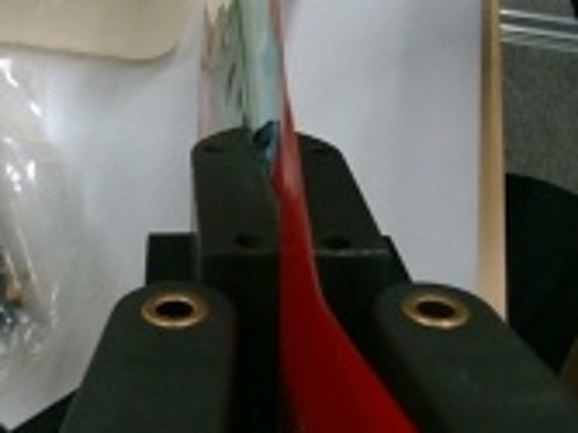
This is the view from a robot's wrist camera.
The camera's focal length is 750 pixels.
Estimate the distance that separates pixel (313, 122) and pixel (192, 337).
a) 41 inches
b) 12 inches
c) 23 inches
d) 76 inches
b) 12 inches
So how far away from us is pixel (572, 116) in this picture?
a) 52 inches
b) 522 inches
c) 241 inches
d) 112 inches
a) 52 inches
What is the depth value of pixel (192, 337)?
a) 3 inches
b) 2 inches
a) 3 inches
Which one is closer up, pixel (417, 358) or pixel (25, 216)?
a) pixel (417, 358)
b) pixel (25, 216)
a) pixel (417, 358)
which is nearer, pixel (313, 122) or pixel (136, 258)
a) pixel (136, 258)
b) pixel (313, 122)
a) pixel (136, 258)
